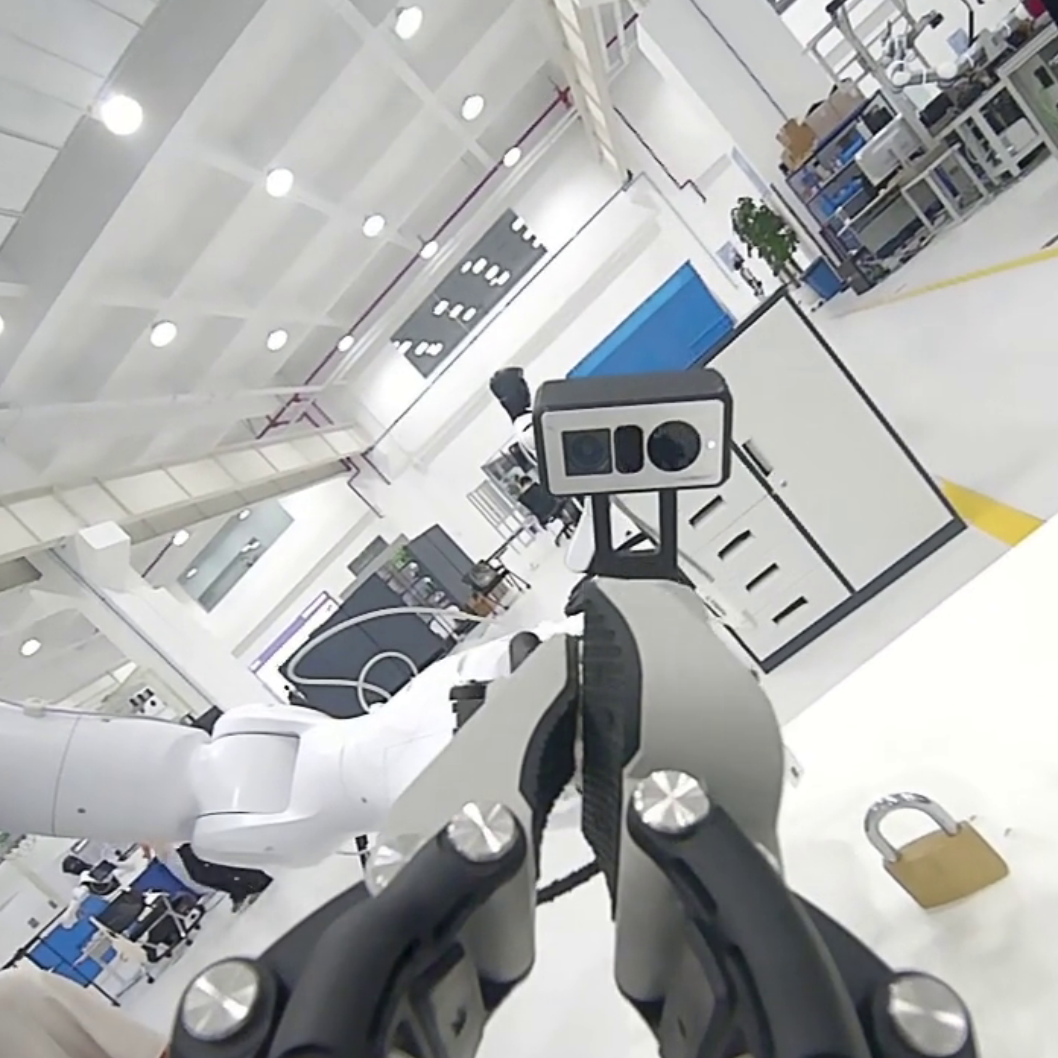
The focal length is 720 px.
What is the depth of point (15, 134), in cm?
308.6
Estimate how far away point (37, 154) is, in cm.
325.1
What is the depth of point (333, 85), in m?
4.416
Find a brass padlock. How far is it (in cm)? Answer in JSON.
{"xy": [953, 859], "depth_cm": 33.4}
